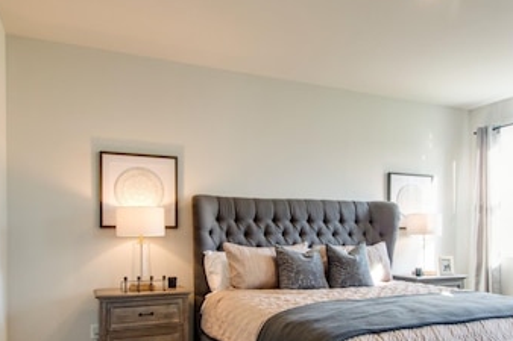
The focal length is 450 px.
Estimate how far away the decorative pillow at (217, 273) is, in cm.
379.3
